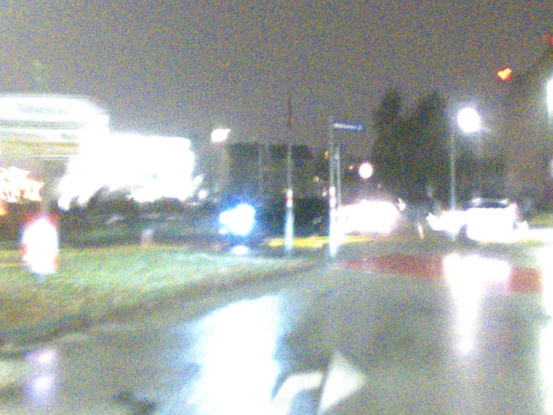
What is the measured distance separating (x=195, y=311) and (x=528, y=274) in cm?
2007

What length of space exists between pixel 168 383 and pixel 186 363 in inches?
25.7

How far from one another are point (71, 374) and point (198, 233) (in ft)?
84.4

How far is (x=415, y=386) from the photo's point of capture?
650 centimetres

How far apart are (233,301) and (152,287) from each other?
1.43 metres

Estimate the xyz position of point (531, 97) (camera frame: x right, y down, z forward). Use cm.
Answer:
(2166, -894, 6530)

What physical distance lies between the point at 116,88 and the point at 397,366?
7458 millimetres

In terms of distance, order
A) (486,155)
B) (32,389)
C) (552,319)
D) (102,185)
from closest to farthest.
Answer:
(32,389)
(552,319)
(102,185)
(486,155)

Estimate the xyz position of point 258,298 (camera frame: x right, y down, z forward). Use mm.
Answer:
(-265, 1314, 12125)

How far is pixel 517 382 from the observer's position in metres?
6.58

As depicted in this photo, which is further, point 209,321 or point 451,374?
point 209,321

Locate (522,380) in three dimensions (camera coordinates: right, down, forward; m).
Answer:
(2.12, 1.42, 6.67)

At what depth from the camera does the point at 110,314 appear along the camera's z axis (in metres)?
10.5

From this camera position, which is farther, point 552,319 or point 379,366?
point 552,319

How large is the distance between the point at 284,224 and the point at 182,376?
53.6 feet

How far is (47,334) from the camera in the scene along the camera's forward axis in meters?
9.13

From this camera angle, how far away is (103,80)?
12.9m

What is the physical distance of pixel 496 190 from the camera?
94.6 ft

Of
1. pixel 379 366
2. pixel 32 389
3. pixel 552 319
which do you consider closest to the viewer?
pixel 32 389

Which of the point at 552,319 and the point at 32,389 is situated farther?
the point at 552,319

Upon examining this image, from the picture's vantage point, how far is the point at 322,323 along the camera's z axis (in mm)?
9993

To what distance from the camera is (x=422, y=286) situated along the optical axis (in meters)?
13.7

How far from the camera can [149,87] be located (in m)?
13.0
